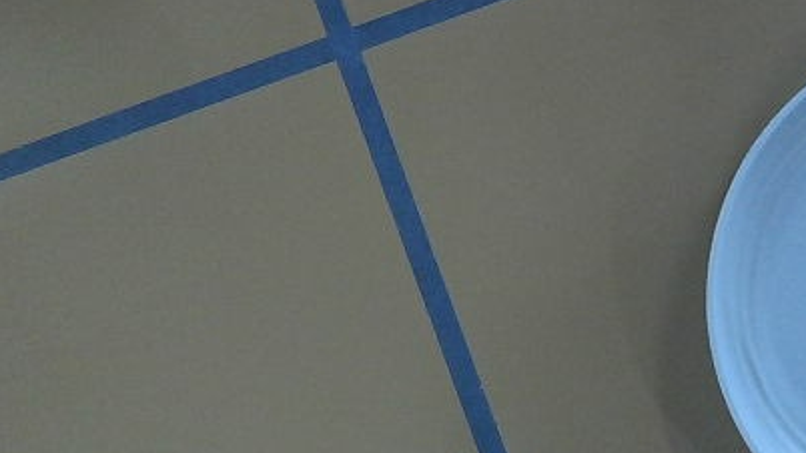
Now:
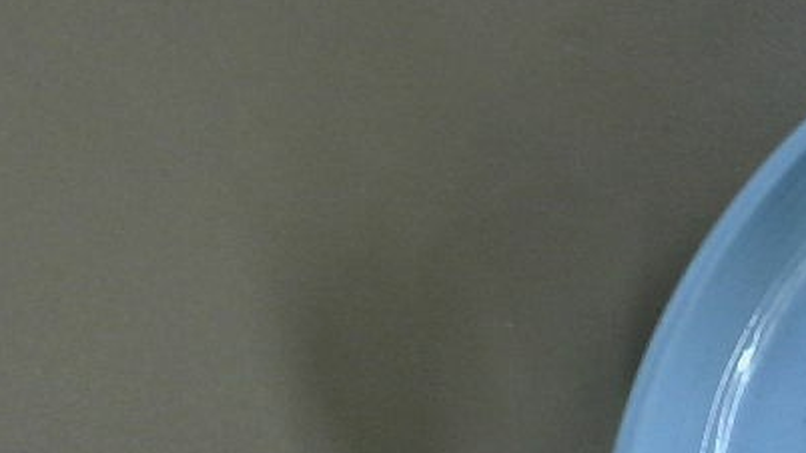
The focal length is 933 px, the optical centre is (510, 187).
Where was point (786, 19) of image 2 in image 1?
[744, 77]
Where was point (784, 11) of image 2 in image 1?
[743, 74]
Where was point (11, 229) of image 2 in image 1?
[413, 179]
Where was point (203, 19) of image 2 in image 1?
[490, 88]
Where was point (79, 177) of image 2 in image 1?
[440, 157]
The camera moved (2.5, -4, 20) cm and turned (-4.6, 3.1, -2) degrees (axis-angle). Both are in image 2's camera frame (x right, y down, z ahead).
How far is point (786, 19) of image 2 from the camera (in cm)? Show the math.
In image 1: (744, 77)
Lens distortion: small
With the camera's turn undone = (744, 77) rotated by (4.6, -3.1, 2) degrees = (699, 9)
Disparity in x = 699 - 786 = -87 px
Pixels from centre = 699 - 510 = 189 px
Depth = (focal length * move right - pixels from centre * move ahead) / disparity = (933 * 2.5 - 189 * 20) / (-87) = (2332.5 - 3780) / (-87) = -1447.5 / (-87) = 16.6 cm
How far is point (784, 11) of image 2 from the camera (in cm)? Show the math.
In image 1: (743, 74)
Lens distortion: small
With the camera's turn undone = (743, 74) rotated by (4.6, -3.1, 2) degrees = (698, 6)
Disparity in x = 698 - 784 = -86 px
Pixels from centre = 698 - 510 = 188 px
Depth = (focal length * move right - pixels from centre * move ahead) / disparity = (933 * 2.5 - 188 * 20) / (-86) = (2332.5 - 3760) / (-86) = -1427.5 / (-86) = 16.6 cm
